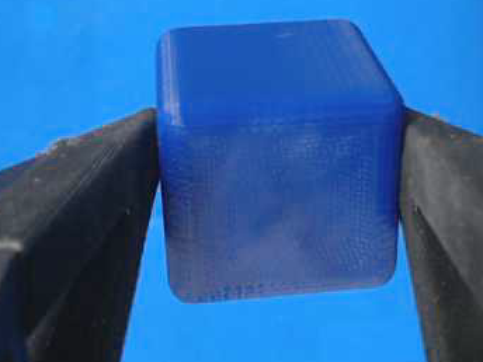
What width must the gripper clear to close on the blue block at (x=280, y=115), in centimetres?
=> 3.6 cm
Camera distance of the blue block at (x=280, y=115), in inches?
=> 5.3 in
